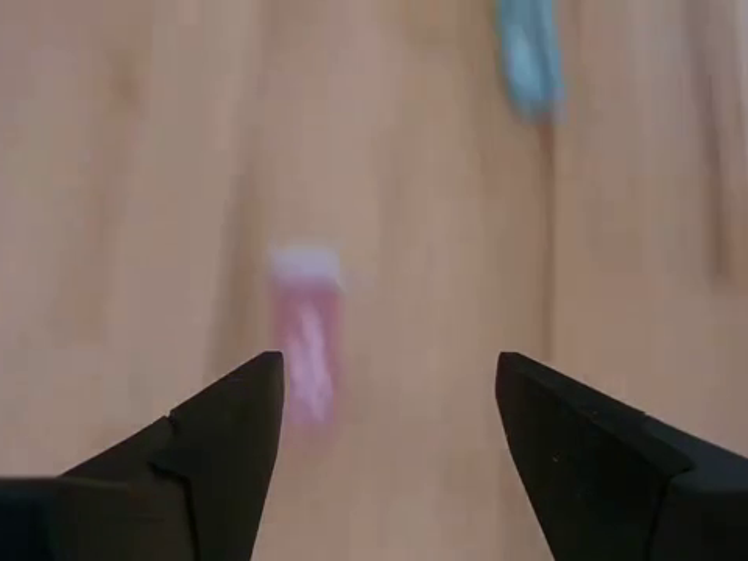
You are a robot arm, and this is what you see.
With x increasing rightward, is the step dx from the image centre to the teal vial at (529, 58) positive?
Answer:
yes
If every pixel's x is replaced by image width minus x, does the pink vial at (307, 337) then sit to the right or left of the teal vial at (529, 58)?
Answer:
right
